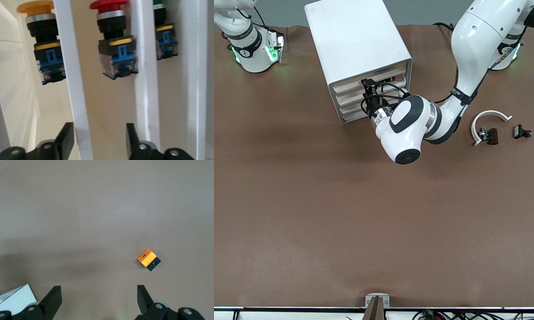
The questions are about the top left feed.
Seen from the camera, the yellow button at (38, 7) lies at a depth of 0.15m.
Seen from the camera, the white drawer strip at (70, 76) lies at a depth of 0.13m.
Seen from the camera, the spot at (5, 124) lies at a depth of 0.14m.
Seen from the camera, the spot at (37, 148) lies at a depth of 0.12m.
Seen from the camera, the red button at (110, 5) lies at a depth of 0.16m.
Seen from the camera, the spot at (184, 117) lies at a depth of 0.21m.
